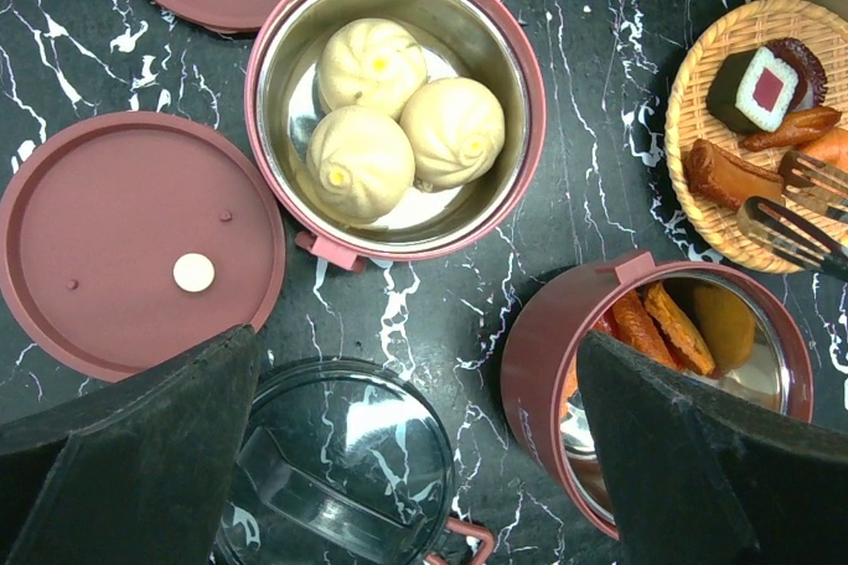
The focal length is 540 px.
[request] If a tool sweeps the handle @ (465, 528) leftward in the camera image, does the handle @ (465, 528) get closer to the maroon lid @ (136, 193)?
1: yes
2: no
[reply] 1
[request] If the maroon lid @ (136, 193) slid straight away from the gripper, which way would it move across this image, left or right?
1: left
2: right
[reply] 1
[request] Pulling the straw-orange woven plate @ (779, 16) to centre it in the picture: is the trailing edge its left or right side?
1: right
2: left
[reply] 1
